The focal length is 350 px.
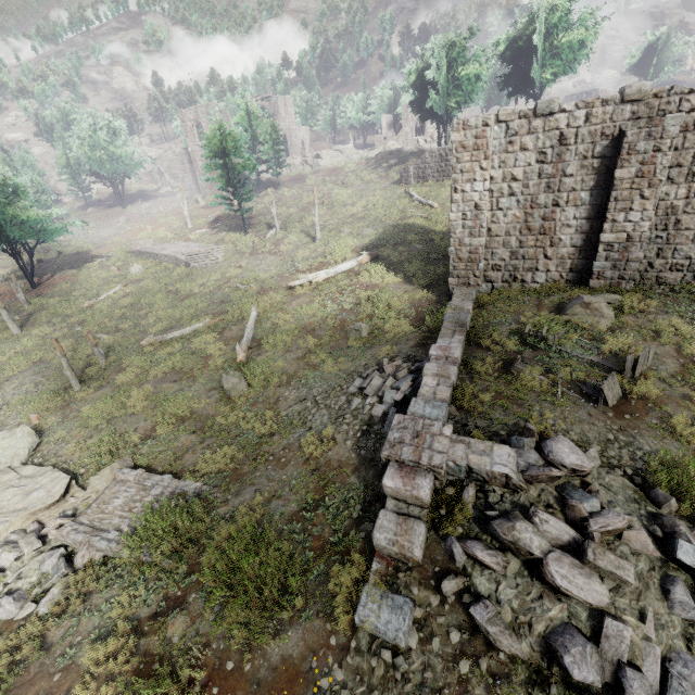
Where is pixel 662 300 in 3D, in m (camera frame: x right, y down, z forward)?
(10.50, -1.57, 11.56)

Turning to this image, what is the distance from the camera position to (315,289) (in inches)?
725

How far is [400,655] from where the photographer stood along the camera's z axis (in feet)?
17.0

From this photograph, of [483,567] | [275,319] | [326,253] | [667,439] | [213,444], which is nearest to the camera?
[483,567]

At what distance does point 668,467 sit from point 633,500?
1.50 m

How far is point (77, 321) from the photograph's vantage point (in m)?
23.4

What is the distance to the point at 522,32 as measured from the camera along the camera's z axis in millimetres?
33031

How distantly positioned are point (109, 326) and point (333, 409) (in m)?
18.3

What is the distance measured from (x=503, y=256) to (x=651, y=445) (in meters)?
8.57

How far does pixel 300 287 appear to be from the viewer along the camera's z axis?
61.2ft

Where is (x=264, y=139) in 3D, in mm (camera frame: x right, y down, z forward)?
(-10108, -25303, 42281)

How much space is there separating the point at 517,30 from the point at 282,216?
28478mm

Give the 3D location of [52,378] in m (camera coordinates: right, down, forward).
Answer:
(-13.85, 1.45, 16.33)

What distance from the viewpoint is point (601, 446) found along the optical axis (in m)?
7.55

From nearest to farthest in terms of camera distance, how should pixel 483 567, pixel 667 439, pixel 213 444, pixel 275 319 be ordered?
pixel 483 567
pixel 667 439
pixel 213 444
pixel 275 319

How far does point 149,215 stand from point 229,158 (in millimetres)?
27497

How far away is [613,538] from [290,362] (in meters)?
10.8

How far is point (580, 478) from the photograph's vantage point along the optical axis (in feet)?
21.6

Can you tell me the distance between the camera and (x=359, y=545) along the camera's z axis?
673 cm

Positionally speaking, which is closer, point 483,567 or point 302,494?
point 483,567

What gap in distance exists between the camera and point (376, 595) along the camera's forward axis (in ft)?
19.0

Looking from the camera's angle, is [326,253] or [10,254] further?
[10,254]
